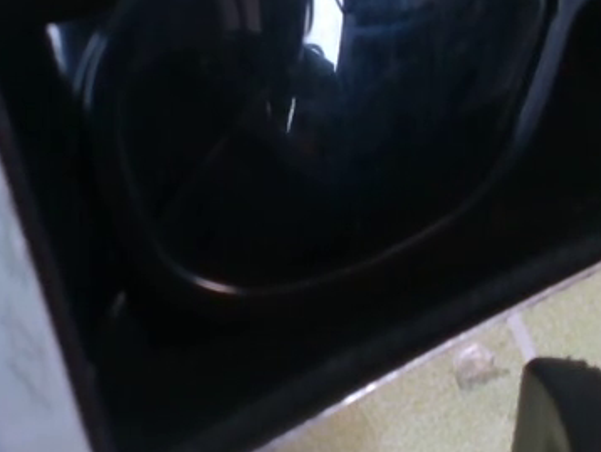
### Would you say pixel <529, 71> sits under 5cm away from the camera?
No.

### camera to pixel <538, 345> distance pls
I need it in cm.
~15.5cm.

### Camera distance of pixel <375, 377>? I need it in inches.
~3.8in.

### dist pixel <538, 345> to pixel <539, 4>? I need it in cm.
~5.6cm.

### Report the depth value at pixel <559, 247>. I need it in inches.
~4.5in.

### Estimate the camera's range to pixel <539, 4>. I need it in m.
~0.120m.

